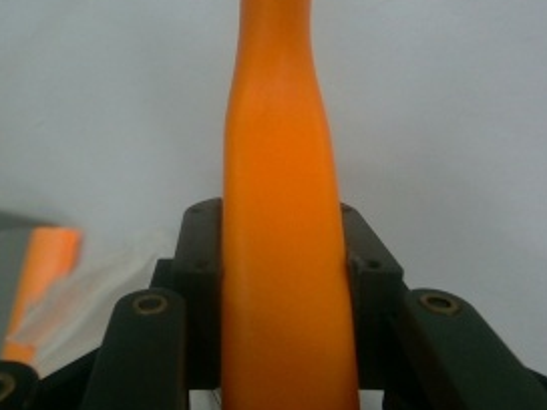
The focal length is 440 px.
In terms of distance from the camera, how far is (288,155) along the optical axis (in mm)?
90

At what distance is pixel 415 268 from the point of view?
0.14 meters

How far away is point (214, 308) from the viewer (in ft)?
0.25

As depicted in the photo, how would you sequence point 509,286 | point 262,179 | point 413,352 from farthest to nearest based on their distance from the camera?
point 509,286, point 262,179, point 413,352

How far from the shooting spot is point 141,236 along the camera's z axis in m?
0.16

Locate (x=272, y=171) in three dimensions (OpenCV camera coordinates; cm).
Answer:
(0.0, -0.7, 8.8)

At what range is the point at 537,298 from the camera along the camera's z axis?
13.7 centimetres

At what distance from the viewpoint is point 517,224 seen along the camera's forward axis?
147mm

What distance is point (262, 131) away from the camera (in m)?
0.09

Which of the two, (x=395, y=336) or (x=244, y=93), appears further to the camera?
(x=244, y=93)

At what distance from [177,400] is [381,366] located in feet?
0.14

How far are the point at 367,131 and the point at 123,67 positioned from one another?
0.374 ft

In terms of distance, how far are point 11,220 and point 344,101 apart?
0.14 metres

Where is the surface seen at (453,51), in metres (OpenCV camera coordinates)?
(0.069, -0.059, 0.176)

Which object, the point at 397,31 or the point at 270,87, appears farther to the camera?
the point at 397,31

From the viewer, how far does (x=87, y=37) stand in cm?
20.8

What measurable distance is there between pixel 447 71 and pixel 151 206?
124mm

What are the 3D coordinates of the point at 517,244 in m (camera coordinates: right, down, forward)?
(0.076, 0.012, 0.144)

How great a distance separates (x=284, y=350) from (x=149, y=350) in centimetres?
2.3

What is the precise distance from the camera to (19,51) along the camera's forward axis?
0.21 meters

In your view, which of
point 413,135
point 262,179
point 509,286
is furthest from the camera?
point 413,135

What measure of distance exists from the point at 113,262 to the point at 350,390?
114 millimetres
